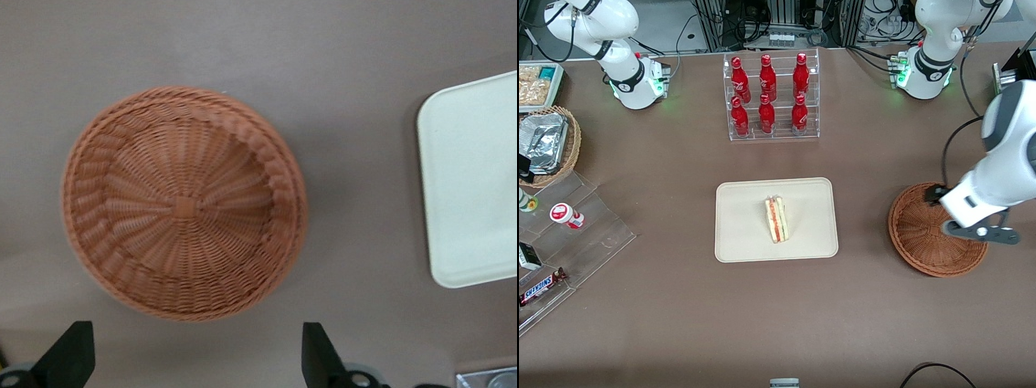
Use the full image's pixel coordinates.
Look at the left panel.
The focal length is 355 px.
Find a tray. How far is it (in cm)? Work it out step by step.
Position in the image: (470, 182)
Endpoints: (466, 83), (466, 286)
Size in pixels = 286 - 83 = 203 px
True size: about 26.7 cm
Depth = focal length * true size / size in pixels = 355 * 26.7 / 203 = 46.7 cm
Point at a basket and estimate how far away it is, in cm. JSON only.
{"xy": [183, 205], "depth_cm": 46.0}
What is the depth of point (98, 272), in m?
0.455
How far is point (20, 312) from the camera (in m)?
0.543
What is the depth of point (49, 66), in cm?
42.6
